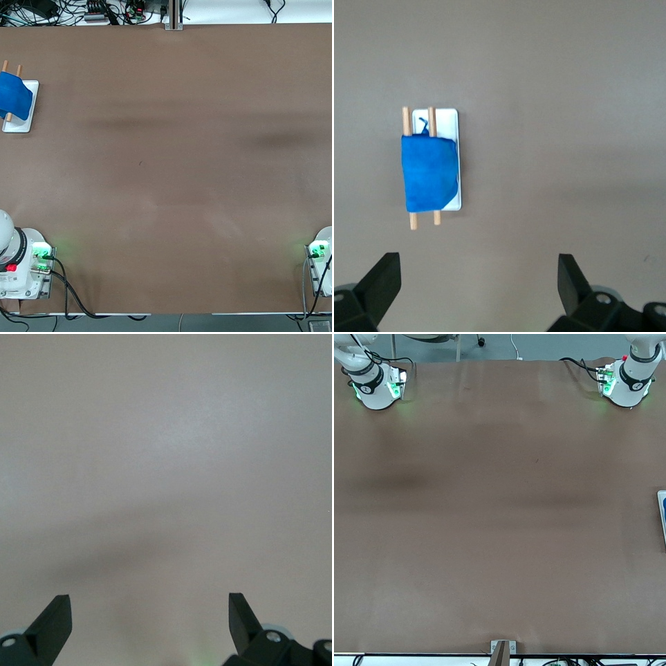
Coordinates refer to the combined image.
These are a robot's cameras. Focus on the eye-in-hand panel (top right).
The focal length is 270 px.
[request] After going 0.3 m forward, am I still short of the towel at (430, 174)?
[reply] Yes
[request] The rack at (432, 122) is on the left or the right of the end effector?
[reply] Left
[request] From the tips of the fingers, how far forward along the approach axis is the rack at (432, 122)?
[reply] 37.3 cm
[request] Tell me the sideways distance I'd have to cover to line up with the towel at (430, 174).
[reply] Left by 11.8 cm
